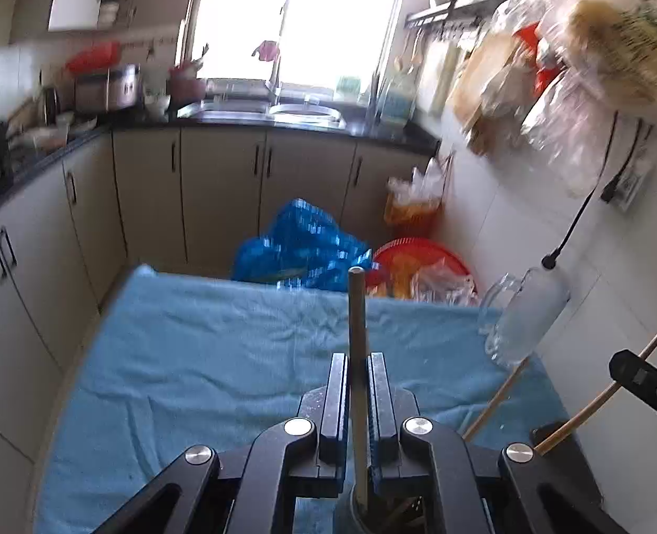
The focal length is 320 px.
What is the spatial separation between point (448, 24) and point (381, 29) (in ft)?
1.866

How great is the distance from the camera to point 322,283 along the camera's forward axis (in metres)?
0.668

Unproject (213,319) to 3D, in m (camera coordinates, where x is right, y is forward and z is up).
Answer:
(-0.165, 0.438, -0.073)

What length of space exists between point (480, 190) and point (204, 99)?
4.826 feet

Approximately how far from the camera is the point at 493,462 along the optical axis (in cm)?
6.1

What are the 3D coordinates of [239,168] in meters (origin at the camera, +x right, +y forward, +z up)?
(-0.374, 1.268, 0.410)

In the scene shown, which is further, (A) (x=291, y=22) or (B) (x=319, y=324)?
(A) (x=291, y=22)

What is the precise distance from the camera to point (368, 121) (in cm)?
150.5

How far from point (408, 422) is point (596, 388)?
2.038 ft

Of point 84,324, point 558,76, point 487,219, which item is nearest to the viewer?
point 558,76

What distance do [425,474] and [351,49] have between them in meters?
1.927

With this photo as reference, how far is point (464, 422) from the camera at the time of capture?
35.5 centimetres

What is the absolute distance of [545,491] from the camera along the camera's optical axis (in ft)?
0.150

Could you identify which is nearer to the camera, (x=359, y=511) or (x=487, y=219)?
(x=359, y=511)

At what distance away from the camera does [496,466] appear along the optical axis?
2.32 inches

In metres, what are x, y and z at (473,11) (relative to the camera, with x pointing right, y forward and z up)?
(0.494, 0.814, 0.946)

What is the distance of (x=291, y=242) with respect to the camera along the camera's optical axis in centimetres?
85.5

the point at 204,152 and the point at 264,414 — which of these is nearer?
the point at 264,414

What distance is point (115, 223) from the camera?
4.318 ft

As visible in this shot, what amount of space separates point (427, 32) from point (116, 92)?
147.6 cm

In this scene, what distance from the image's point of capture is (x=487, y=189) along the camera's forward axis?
0.882m

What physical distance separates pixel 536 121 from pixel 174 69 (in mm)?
1566

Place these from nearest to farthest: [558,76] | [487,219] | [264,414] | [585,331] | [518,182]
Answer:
1. [264,414]
2. [558,76]
3. [585,331]
4. [518,182]
5. [487,219]
